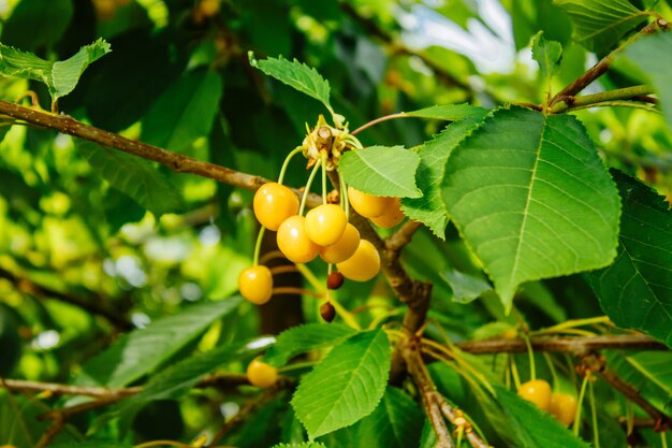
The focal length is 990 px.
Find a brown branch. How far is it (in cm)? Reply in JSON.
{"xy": [561, 345], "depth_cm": 57.5}
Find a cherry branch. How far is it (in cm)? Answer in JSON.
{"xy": [603, 64], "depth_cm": 41.5}
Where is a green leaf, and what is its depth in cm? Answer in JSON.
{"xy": [531, 198], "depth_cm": 37.8}
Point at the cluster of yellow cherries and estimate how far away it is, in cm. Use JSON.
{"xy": [318, 219], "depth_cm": 42.1}
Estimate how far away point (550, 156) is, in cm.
39.5
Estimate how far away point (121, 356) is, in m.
0.69
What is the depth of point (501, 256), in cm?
35.9
